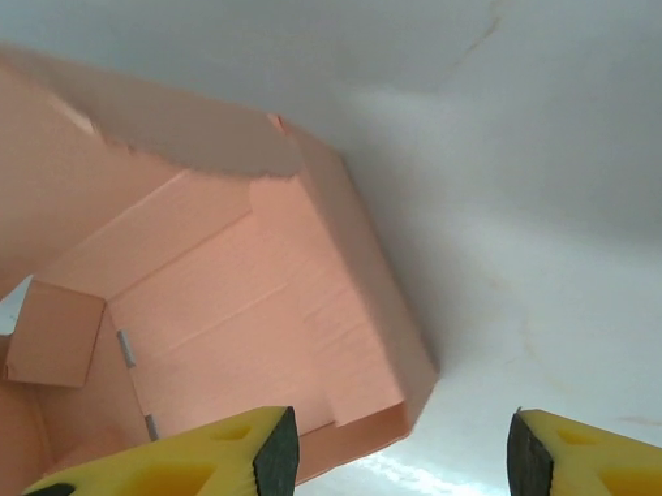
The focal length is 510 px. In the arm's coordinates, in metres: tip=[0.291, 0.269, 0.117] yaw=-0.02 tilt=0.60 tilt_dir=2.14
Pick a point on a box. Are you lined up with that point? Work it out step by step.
Box: pixel (194, 238)
Where the gripper would land, going straight down: (501, 346)
Error right in the image ≈ -0.142 m
Error up in the image ≈ 0.042 m
Image right, in the arm's axes = (cos(yaw), sin(yaw)) = (cos(-0.02), sin(-0.02)) = (1.000, -0.020)
Image up, in the arm's axes = (-sin(yaw), cos(yaw)) = (0.020, 1.000)
Move = error right × image right + error up × image up = -0.142 × (1.000, -0.020) + 0.042 × (0.020, 1.000) = (-0.141, 0.045) m
Goal = tip + move = (0.291, 0.269) + (-0.141, 0.045) = (0.150, 0.314) m
Distance to move = √((-0.141)² + 0.045²) = 0.148 m
Lined up (within 0.02 m)? 0.148 ≥ 0.02, so no
